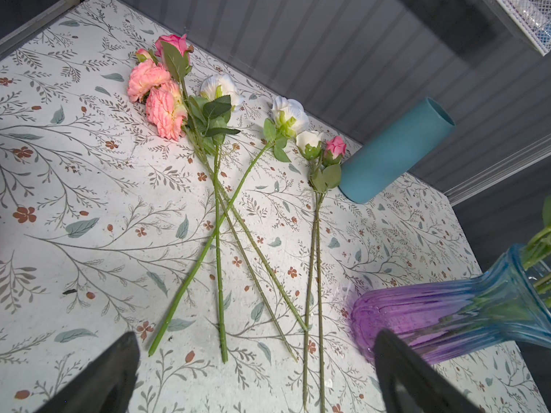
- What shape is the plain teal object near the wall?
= A cylinder
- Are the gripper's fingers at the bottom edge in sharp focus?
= No, they look blurry
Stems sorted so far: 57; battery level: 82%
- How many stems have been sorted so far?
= So far, 57 stems have been sorted.
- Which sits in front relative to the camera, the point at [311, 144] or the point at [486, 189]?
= point at [311, 144]
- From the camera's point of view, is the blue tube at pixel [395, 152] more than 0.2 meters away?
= yes
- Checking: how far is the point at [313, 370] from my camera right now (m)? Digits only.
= 0.323
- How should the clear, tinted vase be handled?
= Gently and upright, in case it's breakable
